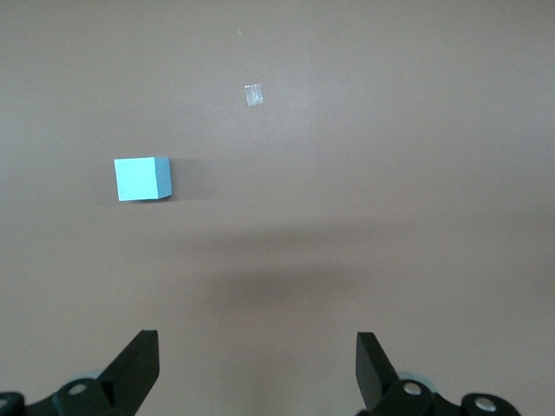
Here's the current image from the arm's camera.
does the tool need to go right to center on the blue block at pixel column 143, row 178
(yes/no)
no
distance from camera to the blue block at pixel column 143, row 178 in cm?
47.9 cm
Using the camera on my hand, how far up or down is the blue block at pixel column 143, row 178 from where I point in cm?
up 8.2 cm
